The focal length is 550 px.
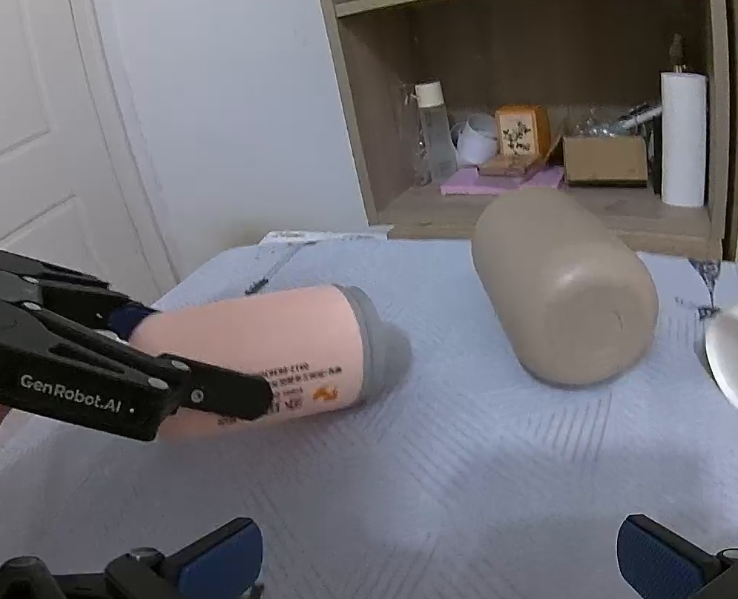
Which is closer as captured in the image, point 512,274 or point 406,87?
point 512,274

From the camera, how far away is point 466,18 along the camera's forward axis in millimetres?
841

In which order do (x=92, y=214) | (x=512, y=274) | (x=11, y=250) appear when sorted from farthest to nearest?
(x=92, y=214) > (x=11, y=250) > (x=512, y=274)

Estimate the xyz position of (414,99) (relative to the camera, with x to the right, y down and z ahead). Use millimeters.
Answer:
(64, -325, 849)

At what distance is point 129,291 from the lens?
1408mm

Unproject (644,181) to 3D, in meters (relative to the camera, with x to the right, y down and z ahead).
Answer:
(0.374, -0.179, 0.692)

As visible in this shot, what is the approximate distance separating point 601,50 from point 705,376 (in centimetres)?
71.8

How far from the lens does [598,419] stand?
0.232 m

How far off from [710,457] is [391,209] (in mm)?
670

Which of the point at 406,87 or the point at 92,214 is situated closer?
the point at 406,87

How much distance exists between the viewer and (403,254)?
434 millimetres

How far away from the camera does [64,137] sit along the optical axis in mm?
1192

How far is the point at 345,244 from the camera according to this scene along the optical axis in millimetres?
482

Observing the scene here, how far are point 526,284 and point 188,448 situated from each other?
0.637 ft

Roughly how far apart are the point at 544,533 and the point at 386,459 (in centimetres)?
8.2

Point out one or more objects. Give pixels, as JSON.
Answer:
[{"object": "white door", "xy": [1, 69]}]

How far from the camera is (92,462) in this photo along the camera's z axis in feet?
0.948

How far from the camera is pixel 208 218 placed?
1439mm
